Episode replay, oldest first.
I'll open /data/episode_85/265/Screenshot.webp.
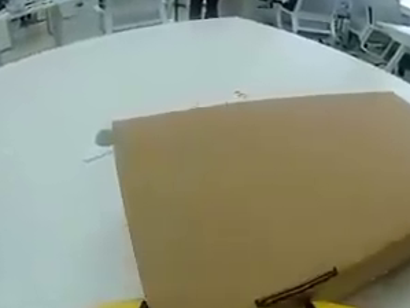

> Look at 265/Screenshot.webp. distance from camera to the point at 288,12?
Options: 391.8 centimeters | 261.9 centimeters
261.9 centimeters
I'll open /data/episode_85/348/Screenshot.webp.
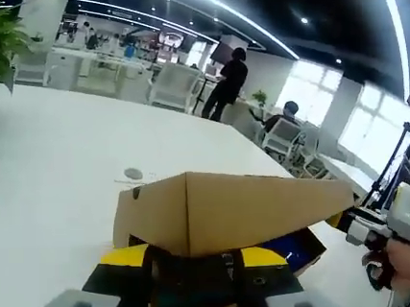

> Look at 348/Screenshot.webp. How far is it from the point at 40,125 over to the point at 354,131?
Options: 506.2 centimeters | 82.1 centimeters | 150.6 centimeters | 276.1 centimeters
506.2 centimeters
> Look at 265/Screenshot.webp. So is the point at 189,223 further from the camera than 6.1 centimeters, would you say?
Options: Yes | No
Yes
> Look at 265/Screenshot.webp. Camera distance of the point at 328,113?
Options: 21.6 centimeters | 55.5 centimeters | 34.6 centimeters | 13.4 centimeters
21.6 centimeters
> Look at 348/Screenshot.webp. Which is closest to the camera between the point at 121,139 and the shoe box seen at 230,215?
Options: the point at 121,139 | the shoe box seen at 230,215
the shoe box seen at 230,215
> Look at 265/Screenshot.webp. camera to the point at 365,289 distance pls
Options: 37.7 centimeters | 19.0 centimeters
19.0 centimeters
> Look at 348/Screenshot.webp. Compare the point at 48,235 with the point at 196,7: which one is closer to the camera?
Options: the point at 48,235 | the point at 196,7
the point at 48,235
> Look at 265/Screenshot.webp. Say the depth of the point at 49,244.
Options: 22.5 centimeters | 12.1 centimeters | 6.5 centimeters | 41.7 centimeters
22.5 centimeters
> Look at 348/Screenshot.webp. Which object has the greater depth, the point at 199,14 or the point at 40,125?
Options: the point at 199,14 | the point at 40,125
the point at 199,14
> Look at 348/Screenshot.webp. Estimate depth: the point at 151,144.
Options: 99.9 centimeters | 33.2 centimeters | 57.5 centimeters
57.5 centimeters
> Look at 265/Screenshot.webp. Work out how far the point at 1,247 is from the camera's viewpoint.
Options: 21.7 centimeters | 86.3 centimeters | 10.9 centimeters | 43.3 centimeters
21.7 centimeters
